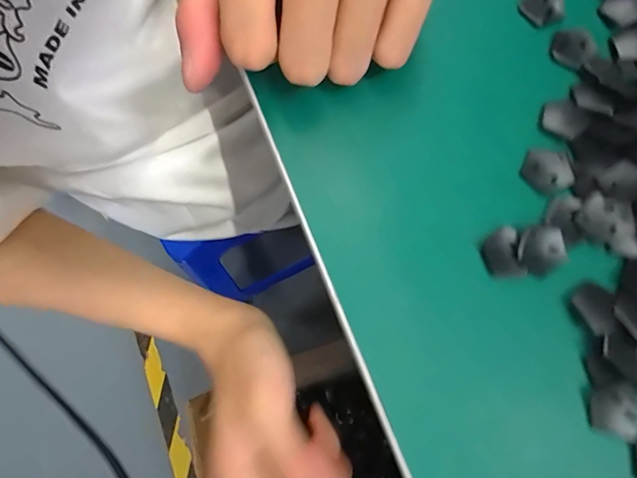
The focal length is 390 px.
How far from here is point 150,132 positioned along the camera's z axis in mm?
293

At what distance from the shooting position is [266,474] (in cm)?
17.2

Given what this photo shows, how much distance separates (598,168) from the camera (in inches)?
5.95

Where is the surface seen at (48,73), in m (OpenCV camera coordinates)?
(-0.165, -0.102, 0.239)

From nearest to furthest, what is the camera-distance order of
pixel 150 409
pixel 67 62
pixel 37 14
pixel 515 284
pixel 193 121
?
1. pixel 515 284
2. pixel 37 14
3. pixel 67 62
4. pixel 193 121
5. pixel 150 409

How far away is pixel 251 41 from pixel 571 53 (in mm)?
137

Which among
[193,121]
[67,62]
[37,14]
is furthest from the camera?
[193,121]

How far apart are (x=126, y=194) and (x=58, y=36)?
0.366 ft

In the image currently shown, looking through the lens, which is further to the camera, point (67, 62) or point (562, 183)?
point (67, 62)

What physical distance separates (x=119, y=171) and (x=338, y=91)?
20.6 cm

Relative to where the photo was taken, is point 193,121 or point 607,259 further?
point 193,121

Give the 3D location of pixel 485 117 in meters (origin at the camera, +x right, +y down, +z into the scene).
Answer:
(0.069, -0.050, 0.160)

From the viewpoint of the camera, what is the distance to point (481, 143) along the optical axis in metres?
0.160

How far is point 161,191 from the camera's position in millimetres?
310

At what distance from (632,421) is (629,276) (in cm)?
5.0

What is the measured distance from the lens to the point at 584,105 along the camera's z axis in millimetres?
160

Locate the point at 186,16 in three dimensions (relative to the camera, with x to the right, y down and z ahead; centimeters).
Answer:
(-4.8, -8.2, 14.4)

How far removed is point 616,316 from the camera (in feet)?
0.452

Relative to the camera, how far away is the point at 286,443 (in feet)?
0.572

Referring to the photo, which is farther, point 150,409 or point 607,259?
point 150,409

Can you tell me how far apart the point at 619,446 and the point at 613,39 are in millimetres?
162

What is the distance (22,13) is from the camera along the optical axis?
0.676 feet

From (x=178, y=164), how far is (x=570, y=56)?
257 mm
